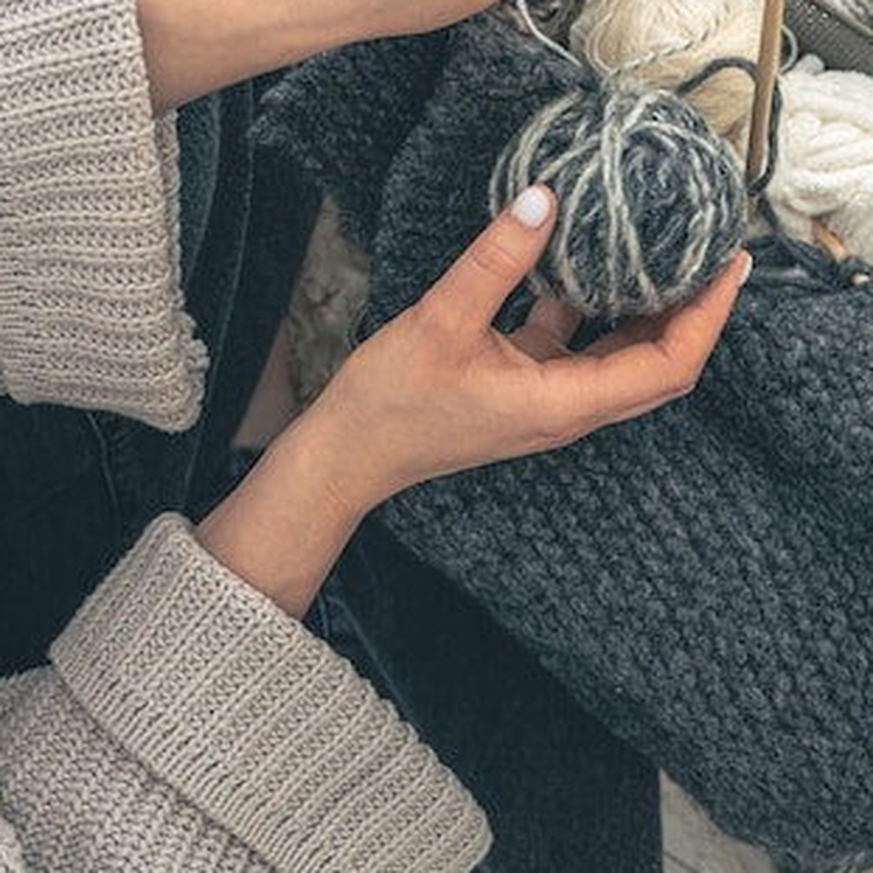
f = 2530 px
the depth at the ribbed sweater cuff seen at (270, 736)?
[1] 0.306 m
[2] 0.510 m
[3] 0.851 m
[3] 0.851 m
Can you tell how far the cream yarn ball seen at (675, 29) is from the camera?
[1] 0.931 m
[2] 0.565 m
[1] 0.931 m
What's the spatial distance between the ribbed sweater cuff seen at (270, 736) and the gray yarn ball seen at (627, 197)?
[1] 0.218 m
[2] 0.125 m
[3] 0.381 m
[1] 0.218 m
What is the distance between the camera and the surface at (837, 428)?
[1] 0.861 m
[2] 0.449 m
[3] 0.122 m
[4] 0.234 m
[1] 0.861 m
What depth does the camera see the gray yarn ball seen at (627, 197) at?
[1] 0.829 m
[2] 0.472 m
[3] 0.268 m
[1] 0.829 m
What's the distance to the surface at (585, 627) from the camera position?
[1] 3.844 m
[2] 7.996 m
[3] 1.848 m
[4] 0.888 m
[4] 0.888 m
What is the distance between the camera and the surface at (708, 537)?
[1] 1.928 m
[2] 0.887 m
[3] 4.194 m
[2] 0.887 m
